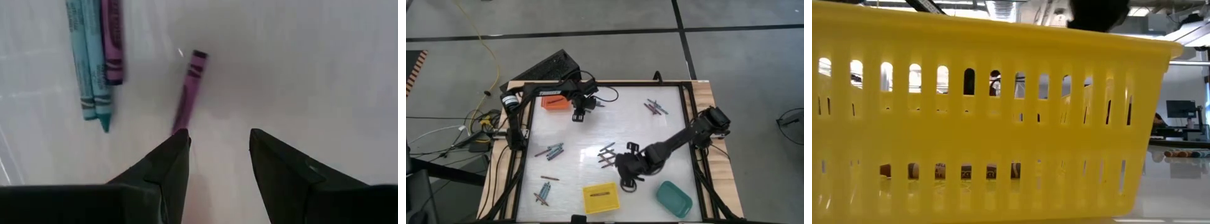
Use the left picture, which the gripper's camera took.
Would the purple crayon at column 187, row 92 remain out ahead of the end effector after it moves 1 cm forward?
Yes
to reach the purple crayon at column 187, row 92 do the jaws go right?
No
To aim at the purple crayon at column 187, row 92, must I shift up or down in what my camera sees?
Up, in its own frame.
